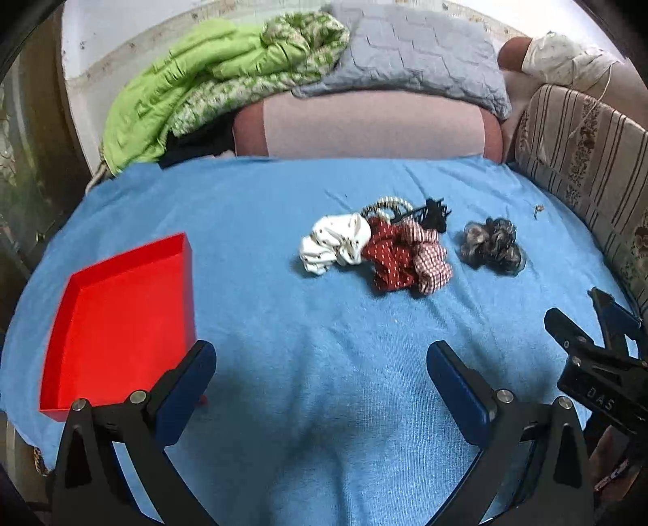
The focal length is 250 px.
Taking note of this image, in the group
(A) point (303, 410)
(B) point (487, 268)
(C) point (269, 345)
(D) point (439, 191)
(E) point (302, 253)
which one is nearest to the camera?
(A) point (303, 410)

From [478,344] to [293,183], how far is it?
1.366ft

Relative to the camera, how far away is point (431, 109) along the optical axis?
52.2cm

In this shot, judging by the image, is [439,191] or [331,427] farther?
[439,191]

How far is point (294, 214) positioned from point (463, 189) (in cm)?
35.5

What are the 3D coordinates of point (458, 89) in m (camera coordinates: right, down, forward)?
(0.383, -0.510, 0.483)

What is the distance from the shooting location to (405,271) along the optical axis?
262mm

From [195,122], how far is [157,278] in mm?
498

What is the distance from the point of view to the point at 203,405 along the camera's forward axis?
0.181 metres

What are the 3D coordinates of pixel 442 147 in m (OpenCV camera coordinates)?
(0.330, -0.339, 0.568)

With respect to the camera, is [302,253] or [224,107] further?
[224,107]

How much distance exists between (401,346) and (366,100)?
0.587 m

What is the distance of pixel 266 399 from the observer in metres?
0.189

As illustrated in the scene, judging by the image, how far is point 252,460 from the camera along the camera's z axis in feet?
0.487

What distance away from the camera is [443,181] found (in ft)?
1.522

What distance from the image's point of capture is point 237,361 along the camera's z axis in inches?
8.48

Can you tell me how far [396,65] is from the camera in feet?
1.496
